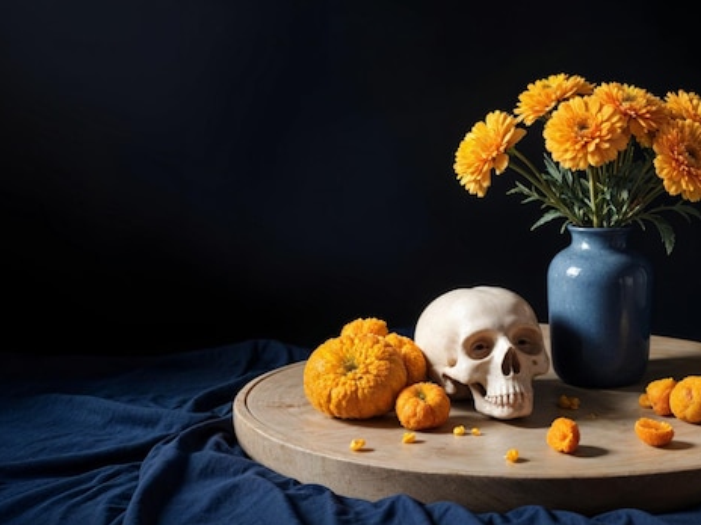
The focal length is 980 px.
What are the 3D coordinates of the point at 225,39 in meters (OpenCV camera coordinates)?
(-0.41, -0.73, 3.23)

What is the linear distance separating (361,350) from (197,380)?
95cm

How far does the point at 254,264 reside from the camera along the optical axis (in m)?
3.38

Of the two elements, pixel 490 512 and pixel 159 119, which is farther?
pixel 159 119

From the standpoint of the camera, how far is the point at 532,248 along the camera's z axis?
10.9ft

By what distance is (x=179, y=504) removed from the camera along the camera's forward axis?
1.87 metres

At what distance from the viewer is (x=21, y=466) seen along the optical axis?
212 centimetres

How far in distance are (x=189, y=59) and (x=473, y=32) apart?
93 cm

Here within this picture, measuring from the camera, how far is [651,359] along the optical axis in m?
2.41

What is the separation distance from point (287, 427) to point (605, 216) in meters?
0.85

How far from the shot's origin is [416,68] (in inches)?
127

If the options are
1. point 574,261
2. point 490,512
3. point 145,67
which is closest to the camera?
point 490,512

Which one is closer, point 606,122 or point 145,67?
point 606,122

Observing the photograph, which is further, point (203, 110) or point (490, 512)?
point (203, 110)

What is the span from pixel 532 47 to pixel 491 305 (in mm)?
1444

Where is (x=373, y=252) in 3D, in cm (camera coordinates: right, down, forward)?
(8, -3, 336)

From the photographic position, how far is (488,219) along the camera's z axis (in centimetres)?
331

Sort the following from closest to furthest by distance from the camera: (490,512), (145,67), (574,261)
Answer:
(490,512) → (574,261) → (145,67)

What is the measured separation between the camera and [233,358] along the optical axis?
9.80 ft

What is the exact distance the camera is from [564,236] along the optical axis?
3305 millimetres

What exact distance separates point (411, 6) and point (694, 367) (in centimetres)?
152

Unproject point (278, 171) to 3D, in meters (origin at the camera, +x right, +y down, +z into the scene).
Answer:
(-0.24, -0.31, 3.31)

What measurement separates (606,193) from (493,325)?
1.41ft
